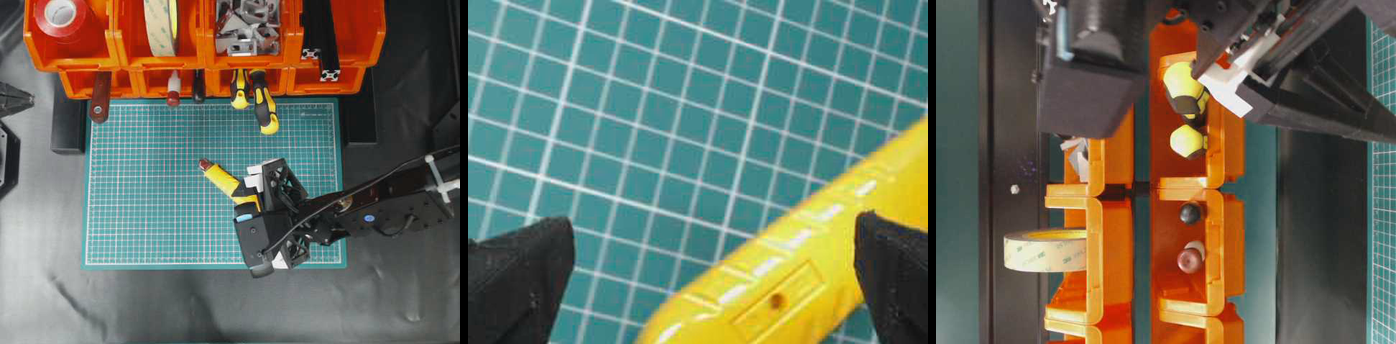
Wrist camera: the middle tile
How far into the scene is the yellow cutter at pixel (811, 290), counting from the camera?
Answer:
22 centimetres
Give me the range from the camera to the spot at (579, 10).
Answer:
23 centimetres
quick q: the spot at (738, 63) under 17 centimetres from the cam? Yes or no?
Answer:
no
